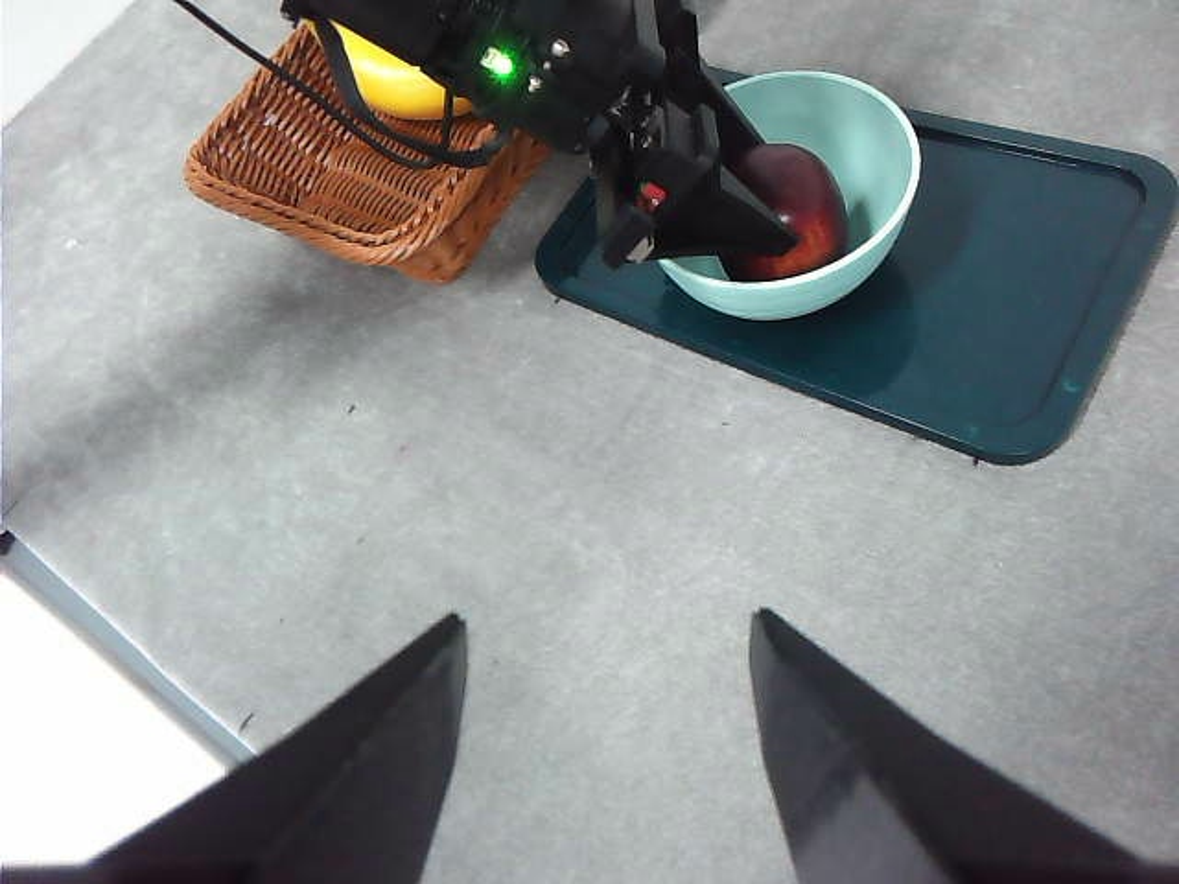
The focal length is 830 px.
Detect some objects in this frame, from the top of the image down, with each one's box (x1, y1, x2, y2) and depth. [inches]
yellow fruit: [332, 22, 472, 120]; 18.8 in
brown wicker basket: [184, 28, 549, 282]; 19.6 in
light green bowl: [660, 72, 921, 320]; 14.4 in
dark teal tray: [536, 112, 1177, 464]; 14.3 in

